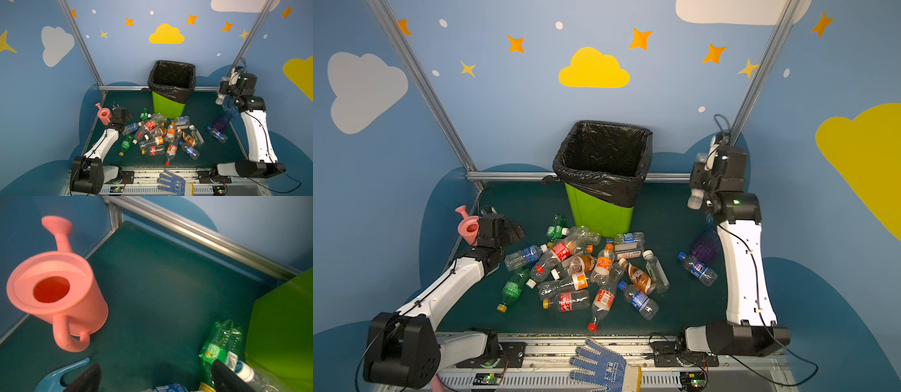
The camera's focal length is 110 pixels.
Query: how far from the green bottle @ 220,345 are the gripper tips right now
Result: 20.3 cm
